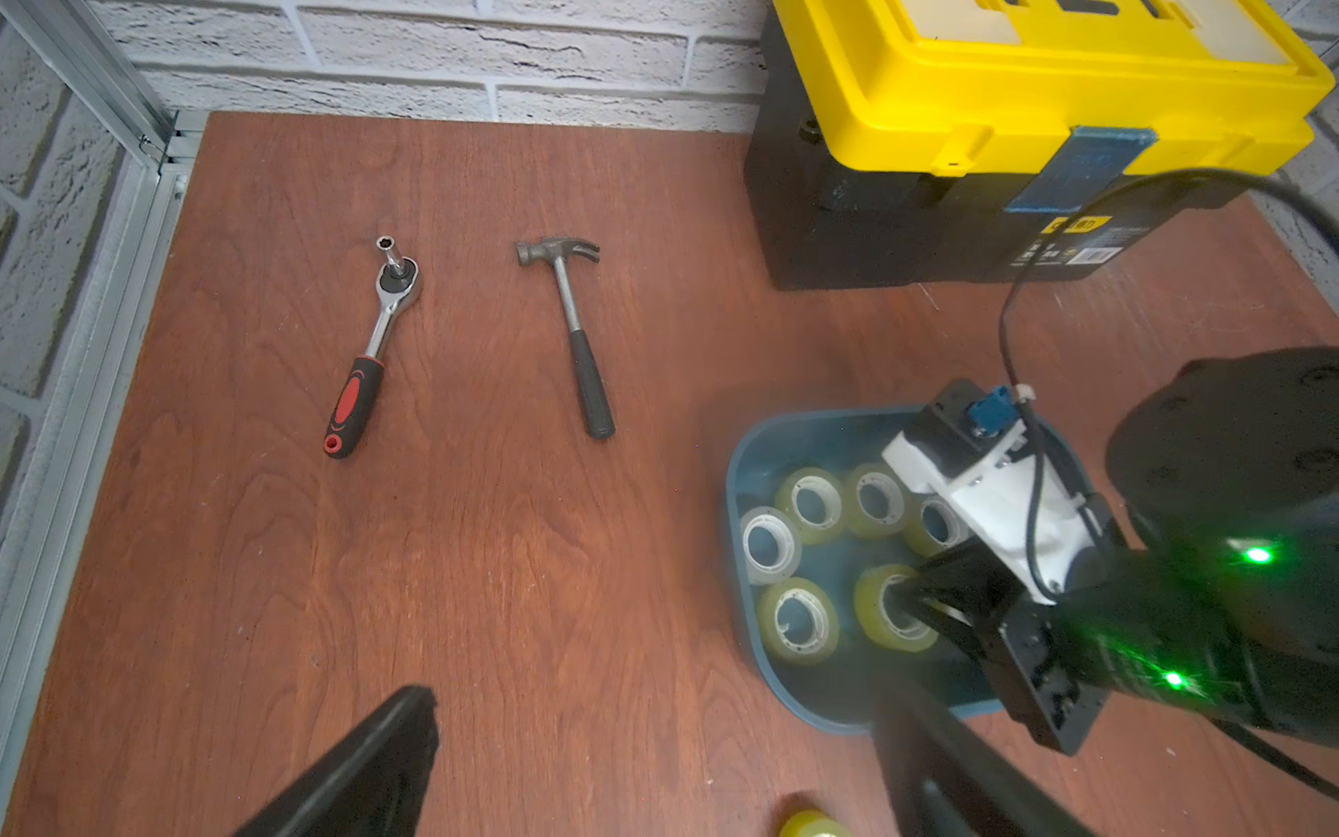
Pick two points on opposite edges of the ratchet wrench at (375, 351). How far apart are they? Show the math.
Actual size ≈ 14.4 cm
Opposite edges: (347, 456), (401, 255)
Size in the image = √((401 − 347)² + (456 − 255)²) = 208 px
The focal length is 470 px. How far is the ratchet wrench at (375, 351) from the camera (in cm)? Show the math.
Distance from the camera = focal length × actual size ÷ size in the image = 470 × 14.4 ÷ 208 = 32.5 cm
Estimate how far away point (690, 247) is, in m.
0.421
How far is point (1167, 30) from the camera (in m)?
0.293
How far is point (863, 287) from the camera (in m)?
0.429
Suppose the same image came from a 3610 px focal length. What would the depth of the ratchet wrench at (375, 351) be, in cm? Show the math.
Distance from the camera = focal length × actual size ÷ size in the image = 3610 × 14.4 ÷ 208 = 249.9 cm
